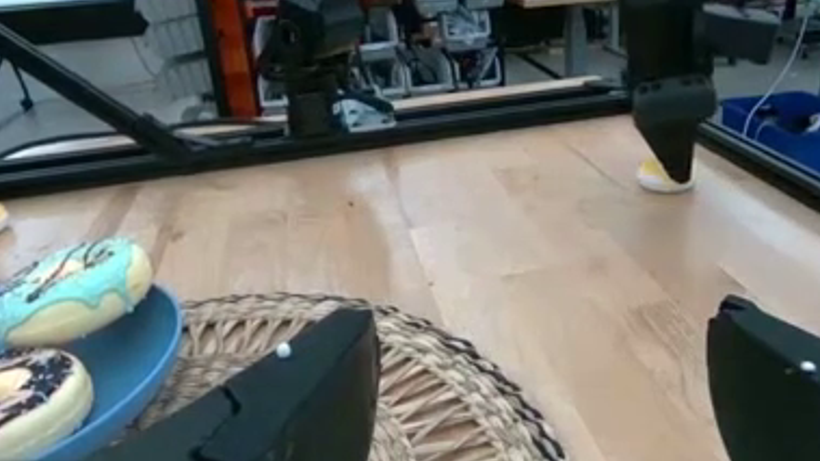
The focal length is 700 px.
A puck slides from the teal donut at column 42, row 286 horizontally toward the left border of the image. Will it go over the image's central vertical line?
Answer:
no
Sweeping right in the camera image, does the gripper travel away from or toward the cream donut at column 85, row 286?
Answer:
away from
